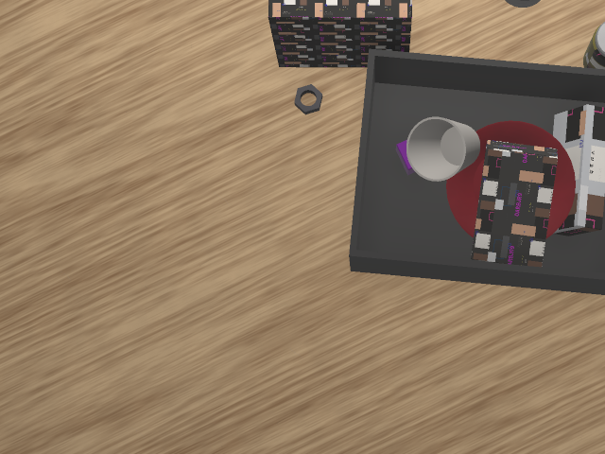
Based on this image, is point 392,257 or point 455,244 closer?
point 392,257

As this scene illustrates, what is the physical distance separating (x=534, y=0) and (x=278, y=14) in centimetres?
46.3

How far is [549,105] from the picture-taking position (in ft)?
9.01

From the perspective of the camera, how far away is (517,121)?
2.62m

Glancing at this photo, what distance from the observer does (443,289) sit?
2.71 m

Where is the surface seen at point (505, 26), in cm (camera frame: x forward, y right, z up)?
(277.0, 30.9, 30.5)

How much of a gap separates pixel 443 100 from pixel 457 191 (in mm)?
180

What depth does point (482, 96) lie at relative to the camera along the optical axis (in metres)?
2.75

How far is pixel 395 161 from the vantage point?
2742 millimetres

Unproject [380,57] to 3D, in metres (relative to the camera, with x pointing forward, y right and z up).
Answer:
(2.602, 0.112, 0.243)

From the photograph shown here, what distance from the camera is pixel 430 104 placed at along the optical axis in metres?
2.75

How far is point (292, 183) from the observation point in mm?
2746

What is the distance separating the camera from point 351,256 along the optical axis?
256.2cm

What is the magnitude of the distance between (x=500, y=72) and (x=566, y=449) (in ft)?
1.84

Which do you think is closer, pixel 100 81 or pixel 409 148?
pixel 409 148

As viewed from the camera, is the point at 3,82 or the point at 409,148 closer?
the point at 409,148

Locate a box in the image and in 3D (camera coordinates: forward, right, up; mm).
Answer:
[587, 165], at (2628, 412, 88)

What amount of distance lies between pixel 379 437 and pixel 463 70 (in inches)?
21.76
